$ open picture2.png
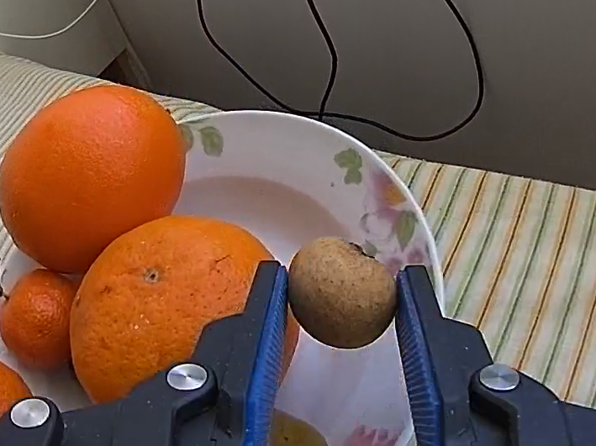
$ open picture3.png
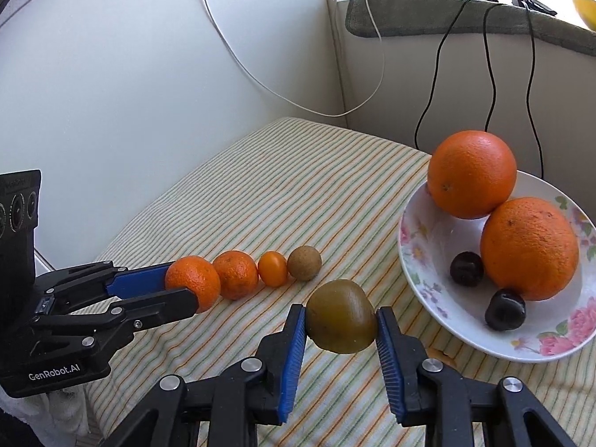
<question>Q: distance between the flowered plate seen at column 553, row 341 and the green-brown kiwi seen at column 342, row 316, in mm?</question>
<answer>Roughly 131mm.</answer>
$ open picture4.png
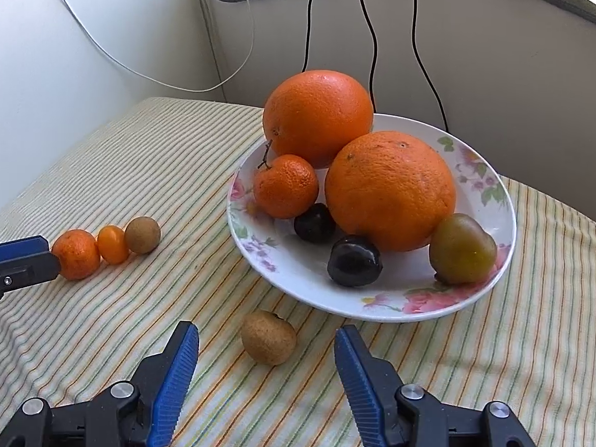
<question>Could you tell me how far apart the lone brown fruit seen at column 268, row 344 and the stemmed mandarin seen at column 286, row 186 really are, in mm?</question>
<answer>Roughly 81mm.</answer>
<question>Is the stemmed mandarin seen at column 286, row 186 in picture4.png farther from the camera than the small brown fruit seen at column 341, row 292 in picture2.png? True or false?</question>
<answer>True.</answer>
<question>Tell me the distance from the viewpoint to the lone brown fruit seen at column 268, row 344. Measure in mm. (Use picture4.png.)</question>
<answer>Roughly 136mm.</answer>
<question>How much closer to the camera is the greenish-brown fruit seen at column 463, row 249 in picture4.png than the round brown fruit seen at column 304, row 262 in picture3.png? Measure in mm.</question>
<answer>74mm.</answer>
